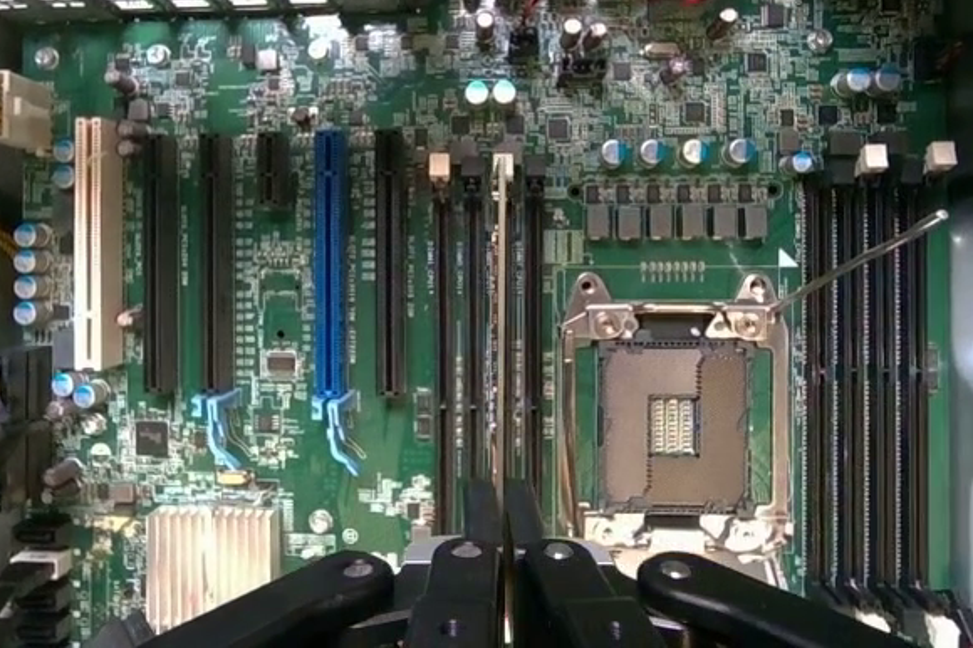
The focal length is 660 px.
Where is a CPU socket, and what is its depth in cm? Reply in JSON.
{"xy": [675, 412], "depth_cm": 22.3}
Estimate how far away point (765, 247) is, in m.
0.222
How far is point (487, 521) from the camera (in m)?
0.116
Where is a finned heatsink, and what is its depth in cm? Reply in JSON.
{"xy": [213, 558], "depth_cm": 22.8}
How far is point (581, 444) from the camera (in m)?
0.225
